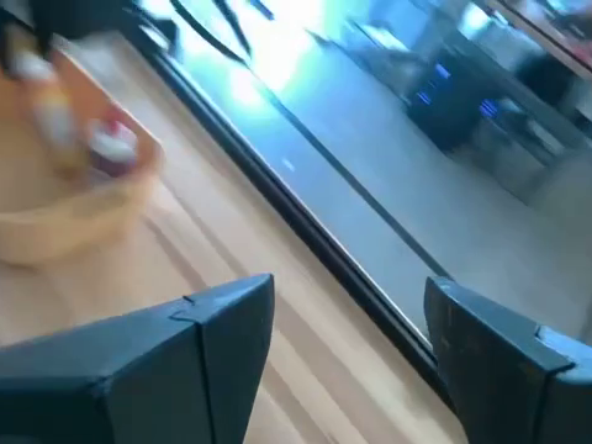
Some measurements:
Compared with the jaws, is the yellow tray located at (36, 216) on the left or the right? left
From the fingertips, how would one move along the gripper's axes to arrive at the bottle located at (114, 137), in cm? left 16.6, up 1.0, forward 21.0
Measured only along the gripper's pointing direction, how far away from the fingertips is the yellow tray, in cm? Number only. 14.7
